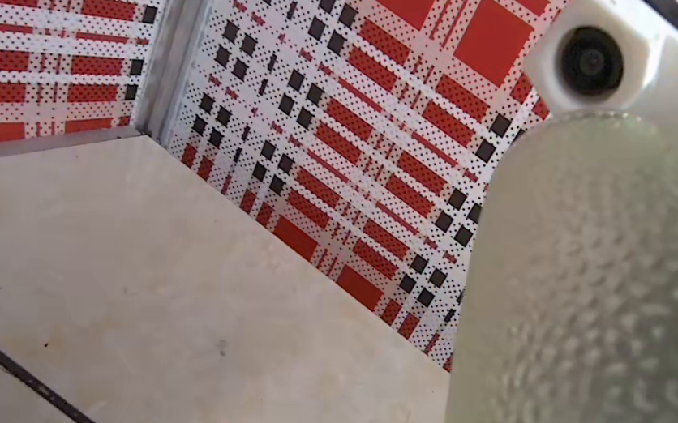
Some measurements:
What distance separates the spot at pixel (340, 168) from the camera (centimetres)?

74.5 centimetres from the camera.

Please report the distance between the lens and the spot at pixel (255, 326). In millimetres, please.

That's 586 millimetres.

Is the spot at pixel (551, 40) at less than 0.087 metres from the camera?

no

